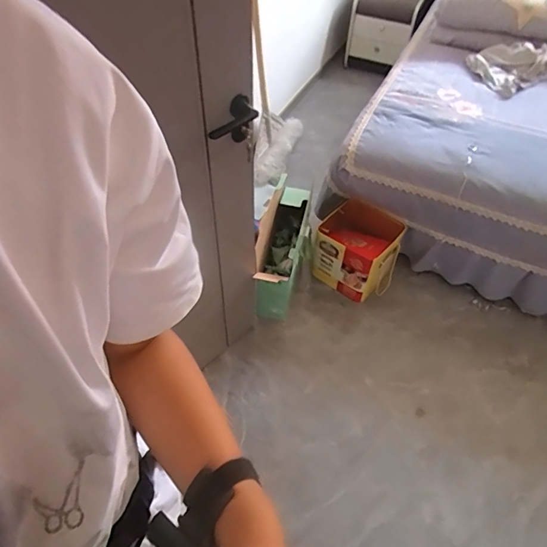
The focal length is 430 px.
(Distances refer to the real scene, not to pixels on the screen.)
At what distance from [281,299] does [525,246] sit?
0.80 m

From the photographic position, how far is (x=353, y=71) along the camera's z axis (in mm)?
2178

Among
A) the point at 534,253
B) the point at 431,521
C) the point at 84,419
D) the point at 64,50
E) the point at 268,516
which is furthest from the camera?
the point at 534,253

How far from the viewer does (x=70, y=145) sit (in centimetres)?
23.0

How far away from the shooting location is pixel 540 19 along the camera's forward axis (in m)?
1.54

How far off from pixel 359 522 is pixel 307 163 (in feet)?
4.62

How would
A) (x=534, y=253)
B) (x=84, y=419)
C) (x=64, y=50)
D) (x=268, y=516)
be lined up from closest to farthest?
1. (x=64, y=50)
2. (x=84, y=419)
3. (x=268, y=516)
4. (x=534, y=253)

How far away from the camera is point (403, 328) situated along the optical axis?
1507 millimetres

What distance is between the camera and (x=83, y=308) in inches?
9.93

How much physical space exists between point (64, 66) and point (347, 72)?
221.8 centimetres

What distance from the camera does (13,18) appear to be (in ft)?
0.69

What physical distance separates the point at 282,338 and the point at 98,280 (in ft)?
4.26

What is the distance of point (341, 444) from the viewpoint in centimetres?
131.6

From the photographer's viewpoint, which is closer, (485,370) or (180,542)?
(180,542)

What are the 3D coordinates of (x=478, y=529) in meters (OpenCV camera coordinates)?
(0.539, 0.675, 1.145)

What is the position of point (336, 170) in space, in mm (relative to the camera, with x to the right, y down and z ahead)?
(217, -356, 1498)

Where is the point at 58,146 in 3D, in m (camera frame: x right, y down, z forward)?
(-0.112, -0.066, 0.227)

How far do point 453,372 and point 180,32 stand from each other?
1.26 meters

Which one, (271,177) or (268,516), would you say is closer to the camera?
(268,516)

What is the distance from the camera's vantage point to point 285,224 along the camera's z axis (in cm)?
166.8

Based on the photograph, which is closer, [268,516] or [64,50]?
[64,50]

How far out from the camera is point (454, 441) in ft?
4.27

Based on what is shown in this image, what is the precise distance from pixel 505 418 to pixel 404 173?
831 millimetres
